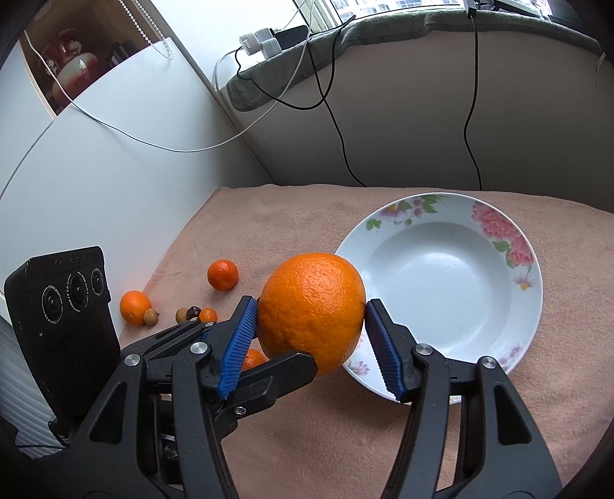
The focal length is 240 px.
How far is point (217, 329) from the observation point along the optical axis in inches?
3.48

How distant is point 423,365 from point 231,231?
0.352 metres

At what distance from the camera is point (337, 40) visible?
24.6cm

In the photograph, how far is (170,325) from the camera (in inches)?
11.79

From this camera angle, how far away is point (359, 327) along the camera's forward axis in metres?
0.109

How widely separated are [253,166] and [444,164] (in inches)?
17.73

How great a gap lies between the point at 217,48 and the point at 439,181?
1.922 ft

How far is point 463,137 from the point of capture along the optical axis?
27.6 cm

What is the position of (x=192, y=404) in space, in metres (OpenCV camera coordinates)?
(-0.032, 0.044, 0.047)

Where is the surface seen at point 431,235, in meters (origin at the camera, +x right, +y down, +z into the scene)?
(0.111, -0.006, 0.195)

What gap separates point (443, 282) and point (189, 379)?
190 mm

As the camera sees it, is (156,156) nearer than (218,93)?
Yes

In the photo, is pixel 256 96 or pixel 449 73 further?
pixel 256 96

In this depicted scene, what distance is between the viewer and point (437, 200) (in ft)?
0.633

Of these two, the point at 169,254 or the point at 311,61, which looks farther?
the point at 169,254

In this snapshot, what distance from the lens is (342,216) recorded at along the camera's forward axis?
279 mm

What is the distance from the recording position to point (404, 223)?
206 mm

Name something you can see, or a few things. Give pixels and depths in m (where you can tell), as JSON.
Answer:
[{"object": "white wall", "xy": [114, 184], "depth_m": 0.316}, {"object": "cloth-covered table", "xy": [307, 214], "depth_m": 0.305}, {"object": "flowered white plate", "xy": [533, 291]}, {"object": "mandarin", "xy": [222, 275], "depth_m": 0.274}]
